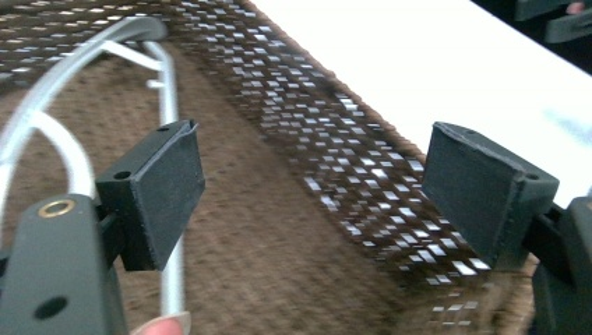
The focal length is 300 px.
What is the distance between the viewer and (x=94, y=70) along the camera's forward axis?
0.292 metres

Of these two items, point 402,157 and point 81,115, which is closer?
point 402,157

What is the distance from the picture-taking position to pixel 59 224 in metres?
0.061

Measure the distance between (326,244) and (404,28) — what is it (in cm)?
38.5

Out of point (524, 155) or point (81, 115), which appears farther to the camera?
point (524, 155)

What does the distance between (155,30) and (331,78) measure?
0.786ft

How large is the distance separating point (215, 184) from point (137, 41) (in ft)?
0.624

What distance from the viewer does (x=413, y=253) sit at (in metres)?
0.208

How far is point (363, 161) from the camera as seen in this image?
7.96 inches

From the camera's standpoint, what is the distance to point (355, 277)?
24.0 centimetres

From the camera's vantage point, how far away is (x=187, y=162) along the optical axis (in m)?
0.094

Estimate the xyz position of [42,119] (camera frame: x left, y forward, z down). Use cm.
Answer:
(21.5, 25.5, -4.1)

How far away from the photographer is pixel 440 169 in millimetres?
97

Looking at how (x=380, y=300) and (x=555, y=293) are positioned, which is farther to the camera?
(x=380, y=300)

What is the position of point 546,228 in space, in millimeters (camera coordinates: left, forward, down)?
(-58, 69, 14)

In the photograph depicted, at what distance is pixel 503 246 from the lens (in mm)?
76

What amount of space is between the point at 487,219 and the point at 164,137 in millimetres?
92

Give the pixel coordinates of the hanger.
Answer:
(168, 105)
